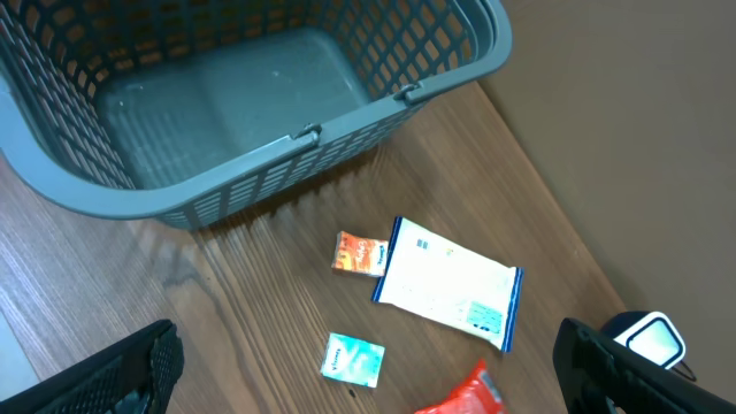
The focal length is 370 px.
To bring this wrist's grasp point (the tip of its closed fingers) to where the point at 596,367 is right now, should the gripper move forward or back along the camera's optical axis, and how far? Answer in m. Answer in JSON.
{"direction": "back", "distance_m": 0.017}

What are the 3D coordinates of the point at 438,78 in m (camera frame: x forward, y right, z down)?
(0.330, 0.062, -0.114)

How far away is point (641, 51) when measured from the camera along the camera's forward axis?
51.5 cm

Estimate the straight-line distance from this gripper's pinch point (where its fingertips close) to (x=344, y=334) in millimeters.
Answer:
450

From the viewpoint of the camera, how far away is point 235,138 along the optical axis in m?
0.52

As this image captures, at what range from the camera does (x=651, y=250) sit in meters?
0.63

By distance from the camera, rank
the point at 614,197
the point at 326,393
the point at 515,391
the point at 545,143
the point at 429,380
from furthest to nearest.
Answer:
the point at 545,143, the point at 614,197, the point at 515,391, the point at 429,380, the point at 326,393

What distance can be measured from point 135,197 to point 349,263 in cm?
33.2

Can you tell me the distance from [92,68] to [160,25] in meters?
0.09

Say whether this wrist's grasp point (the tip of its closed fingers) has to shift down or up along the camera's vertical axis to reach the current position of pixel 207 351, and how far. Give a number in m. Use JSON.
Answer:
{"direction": "down", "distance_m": 0.144}

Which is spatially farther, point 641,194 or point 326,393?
point 641,194

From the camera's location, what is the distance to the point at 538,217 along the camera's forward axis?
0.70 m

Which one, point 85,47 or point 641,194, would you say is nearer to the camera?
point 85,47

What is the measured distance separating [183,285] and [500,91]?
642 mm

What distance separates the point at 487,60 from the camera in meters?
0.36

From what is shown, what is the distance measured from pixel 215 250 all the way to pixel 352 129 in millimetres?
303

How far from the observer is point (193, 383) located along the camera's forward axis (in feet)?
1.46

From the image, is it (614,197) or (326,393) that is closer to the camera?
(326,393)

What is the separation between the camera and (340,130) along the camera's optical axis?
29.0 cm

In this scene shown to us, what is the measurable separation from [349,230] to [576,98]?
43.5 cm

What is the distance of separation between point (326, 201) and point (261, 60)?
0.23m

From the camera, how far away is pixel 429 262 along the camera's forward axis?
1.868ft

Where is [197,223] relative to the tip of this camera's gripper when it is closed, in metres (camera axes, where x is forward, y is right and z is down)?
(0.339, -0.200, -0.015)

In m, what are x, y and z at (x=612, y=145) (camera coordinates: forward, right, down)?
(0.605, 0.398, -0.102)

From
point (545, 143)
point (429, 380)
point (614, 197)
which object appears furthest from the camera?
point (545, 143)

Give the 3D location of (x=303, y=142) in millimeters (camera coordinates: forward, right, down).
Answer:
(266, -47, -47)

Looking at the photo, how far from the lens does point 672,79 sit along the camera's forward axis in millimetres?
502
